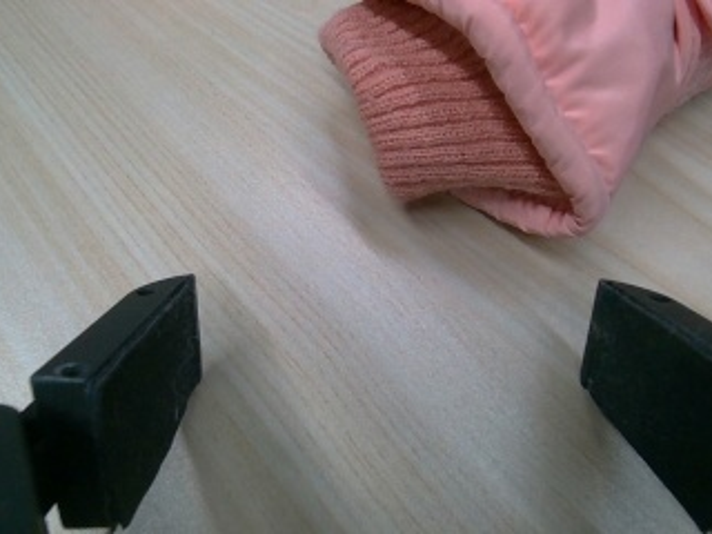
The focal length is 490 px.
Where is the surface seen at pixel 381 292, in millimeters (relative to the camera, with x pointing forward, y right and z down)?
(112, 6, 6)

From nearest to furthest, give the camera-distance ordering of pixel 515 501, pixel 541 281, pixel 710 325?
pixel 710 325 < pixel 515 501 < pixel 541 281

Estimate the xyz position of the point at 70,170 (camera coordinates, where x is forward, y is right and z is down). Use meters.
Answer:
(0.128, -0.077, -0.026)

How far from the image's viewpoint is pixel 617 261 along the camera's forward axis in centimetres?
11.9

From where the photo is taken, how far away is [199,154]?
0.430 ft

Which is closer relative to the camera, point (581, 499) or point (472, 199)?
point (581, 499)

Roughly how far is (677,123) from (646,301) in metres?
0.093

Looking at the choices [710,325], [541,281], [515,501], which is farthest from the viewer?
[541,281]

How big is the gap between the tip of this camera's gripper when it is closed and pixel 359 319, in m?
0.008

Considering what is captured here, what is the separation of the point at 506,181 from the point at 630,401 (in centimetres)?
4.9

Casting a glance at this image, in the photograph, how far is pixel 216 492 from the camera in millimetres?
91

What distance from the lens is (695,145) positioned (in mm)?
138

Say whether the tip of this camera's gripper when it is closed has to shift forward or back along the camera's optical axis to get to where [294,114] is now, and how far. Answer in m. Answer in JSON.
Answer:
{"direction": "forward", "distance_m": 0.026}

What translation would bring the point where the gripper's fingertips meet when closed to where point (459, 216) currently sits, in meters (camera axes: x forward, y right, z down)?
(0.011, 0.020, -0.019)

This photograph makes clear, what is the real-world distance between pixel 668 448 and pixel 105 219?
12.6 cm

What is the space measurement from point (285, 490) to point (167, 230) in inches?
2.65

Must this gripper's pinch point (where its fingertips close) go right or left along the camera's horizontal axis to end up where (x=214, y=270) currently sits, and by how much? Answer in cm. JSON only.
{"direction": "left", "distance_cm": 4.0}

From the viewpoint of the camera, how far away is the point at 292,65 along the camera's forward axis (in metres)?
0.149

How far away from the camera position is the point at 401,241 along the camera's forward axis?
0.119 m

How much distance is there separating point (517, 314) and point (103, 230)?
0.102 metres

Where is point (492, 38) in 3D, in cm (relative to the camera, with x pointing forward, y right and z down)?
(8.7, 2.5, -4.1)

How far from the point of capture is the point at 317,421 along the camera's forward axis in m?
0.098

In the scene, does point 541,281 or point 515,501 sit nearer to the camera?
point 515,501

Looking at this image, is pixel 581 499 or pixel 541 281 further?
pixel 541 281

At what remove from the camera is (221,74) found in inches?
5.76

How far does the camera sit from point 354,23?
11.6cm

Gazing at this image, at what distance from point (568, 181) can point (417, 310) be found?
0.135 ft
